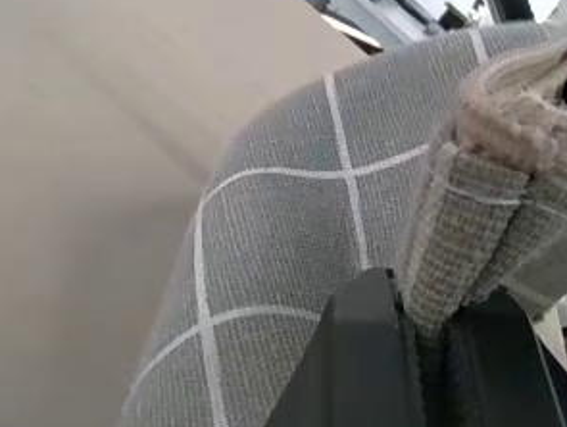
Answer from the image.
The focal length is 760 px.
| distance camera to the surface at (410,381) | 67 mm. |
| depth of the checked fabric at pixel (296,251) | 138 mm. |
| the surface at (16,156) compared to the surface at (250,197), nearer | The surface at (250,197). |
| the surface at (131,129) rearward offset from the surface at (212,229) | 99 mm. |
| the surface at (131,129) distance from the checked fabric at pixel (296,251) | 126 mm. |
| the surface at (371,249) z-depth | 136 mm. |
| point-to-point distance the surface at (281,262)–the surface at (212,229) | 20 mm. |
